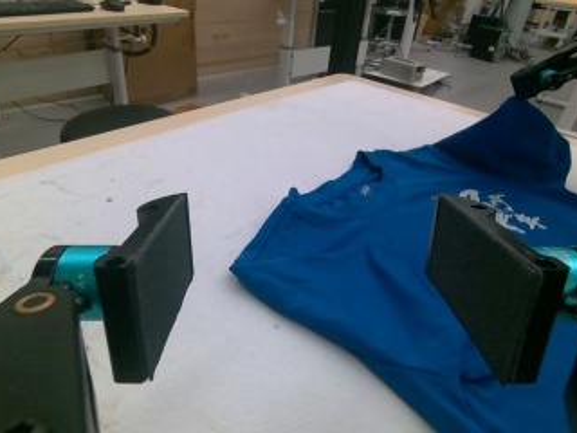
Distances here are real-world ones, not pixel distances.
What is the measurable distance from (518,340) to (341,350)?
0.528 feet

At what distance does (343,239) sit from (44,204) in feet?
0.808

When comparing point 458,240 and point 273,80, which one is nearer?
point 458,240

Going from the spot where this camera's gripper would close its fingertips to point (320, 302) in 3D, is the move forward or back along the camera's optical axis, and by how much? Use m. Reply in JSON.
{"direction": "forward", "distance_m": 0.130}

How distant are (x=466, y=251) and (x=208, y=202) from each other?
0.270 m

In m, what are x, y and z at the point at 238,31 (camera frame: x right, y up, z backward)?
(-0.363, 1.349, -2.837)

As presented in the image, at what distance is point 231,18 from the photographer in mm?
2747

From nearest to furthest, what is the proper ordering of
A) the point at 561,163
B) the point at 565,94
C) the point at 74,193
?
the point at 74,193, the point at 561,163, the point at 565,94

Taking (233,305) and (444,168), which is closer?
(233,305)

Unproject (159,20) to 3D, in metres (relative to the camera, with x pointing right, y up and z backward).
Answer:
(-0.483, 0.732, -1.442)

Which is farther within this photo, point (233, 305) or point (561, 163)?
point (561, 163)

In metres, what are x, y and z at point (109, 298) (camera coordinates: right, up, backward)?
(-0.034, -0.015, -0.072)

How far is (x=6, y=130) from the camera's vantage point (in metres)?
1.868

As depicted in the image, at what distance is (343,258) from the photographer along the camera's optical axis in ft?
0.943

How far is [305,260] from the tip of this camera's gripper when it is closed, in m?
0.165

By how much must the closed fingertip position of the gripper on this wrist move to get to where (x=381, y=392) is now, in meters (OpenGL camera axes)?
(0.043, -0.085, -0.094)

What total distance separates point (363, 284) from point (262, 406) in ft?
0.355

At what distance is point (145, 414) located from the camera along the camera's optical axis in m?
0.185

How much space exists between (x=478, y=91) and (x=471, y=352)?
3.312 metres

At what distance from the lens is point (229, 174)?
384 mm

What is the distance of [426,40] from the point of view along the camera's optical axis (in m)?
4.176

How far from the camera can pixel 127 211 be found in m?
0.318

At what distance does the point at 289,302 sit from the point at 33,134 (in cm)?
210.7

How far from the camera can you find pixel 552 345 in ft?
0.792

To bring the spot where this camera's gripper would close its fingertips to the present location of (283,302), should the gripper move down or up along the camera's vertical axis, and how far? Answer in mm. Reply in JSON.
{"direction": "down", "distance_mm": 46}

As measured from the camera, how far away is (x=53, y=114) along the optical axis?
2.082 metres

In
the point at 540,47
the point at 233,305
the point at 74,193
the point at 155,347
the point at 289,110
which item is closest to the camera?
the point at 155,347
